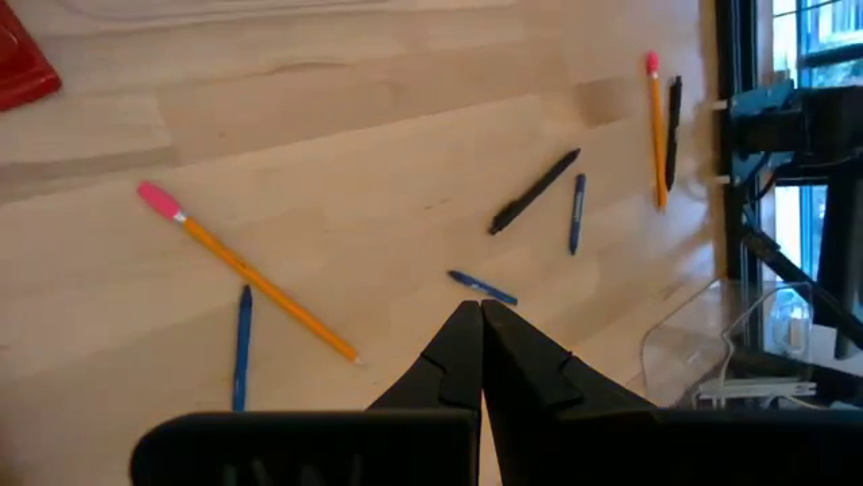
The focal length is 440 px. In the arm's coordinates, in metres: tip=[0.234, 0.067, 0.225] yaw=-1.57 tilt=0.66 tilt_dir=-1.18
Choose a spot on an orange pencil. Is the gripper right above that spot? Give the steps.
Orange pencil: at (157, 197)
Where the gripper would land: (253, 244)
Gap right in the picture ≈ -0.056 m
Gap up in the picture ≈ 0.033 m
Picture right, in the arm's axes = (cos(yaw), sin(yaw)) = (cos(-1.57), sin(-1.57)) = (0.001, -1.000)
Picture up, in the arm's axes = (-sin(yaw), cos(yaw)) = (1.000, 0.001)
Move = gap right * picture right + gap up * picture up = -0.056 * (0.001, -1.000) + 0.033 * (1.000, 0.001) = (0.033, 0.056) m
New position = tip + move = (0.234, 0.067) + (0.033, 0.056) = (0.267, 0.123) m
Length of the move = sqrt(0.033^2 + 0.056^2) = 0.065 m
Lined up (within 0.02 m)? 0.065 >= 0.02, so no
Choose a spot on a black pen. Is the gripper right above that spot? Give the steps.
Black pen: at (510, 211)
Where the gripper would land: (253, 244)
Gap right in the picture ≈ 0.233 m
Gap up in the picture ≈ 0.018 m
Picture right, in the arm's axes = (cos(yaw), sin(yaw)) = (cos(-1.57), sin(-1.57)) = (0.001, -1.000)
Picture up, in the arm's axes = (-sin(yaw), cos(yaw)) = (1.000, 0.001)
Move = gap right * picture right + gap up * picture up = 0.233 * (0.001, -1.000) + 0.018 * (1.000, 0.001) = (0.018, -0.233) m
New position = tip + move = (0.234, 0.067) + (0.018, -0.233) = (0.252, -0.166) m
Length of the move = sqrt(0.018^2 + (-0.233)^2) = 0.234 m
Lined up (within 0.02 m)? 0.234 >= 0.02, so no
